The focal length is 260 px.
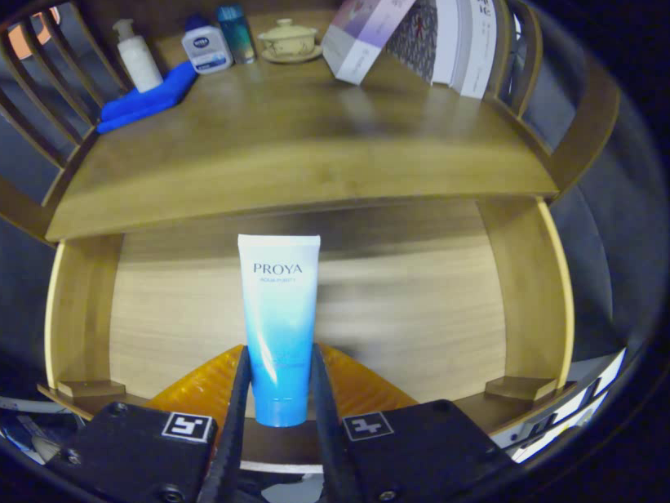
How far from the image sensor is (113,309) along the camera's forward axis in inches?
9.36

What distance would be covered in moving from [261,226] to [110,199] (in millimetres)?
172

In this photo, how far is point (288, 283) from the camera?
113 millimetres

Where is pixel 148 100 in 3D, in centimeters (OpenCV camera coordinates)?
(-23.2, -23.1, 22.1)

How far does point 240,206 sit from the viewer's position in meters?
0.178

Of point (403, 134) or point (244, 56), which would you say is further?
point (244, 56)

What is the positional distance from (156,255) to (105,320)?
0.407 ft

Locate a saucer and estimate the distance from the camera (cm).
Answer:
[291,60], 26.4 cm

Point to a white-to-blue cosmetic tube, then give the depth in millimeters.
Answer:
[278,322], 114 millimeters

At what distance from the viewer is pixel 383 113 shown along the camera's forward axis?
0.224m

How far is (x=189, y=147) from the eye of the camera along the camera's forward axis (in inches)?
8.14

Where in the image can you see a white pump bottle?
(136, 55)

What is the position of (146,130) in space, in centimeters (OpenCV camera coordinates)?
(-22.2, -17.4, 22.6)

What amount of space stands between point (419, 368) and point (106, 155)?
453 mm

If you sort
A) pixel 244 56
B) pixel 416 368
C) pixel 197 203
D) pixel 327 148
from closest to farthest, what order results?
pixel 197 203
pixel 327 148
pixel 416 368
pixel 244 56

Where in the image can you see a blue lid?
[195,24]

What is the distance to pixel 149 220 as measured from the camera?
17.2 cm

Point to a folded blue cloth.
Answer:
(146, 100)

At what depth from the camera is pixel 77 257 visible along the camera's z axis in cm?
18.5

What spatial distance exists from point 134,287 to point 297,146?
27.0 cm

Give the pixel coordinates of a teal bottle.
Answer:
(236, 32)

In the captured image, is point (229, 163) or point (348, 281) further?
point (348, 281)

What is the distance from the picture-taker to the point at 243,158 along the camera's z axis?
0.649ft
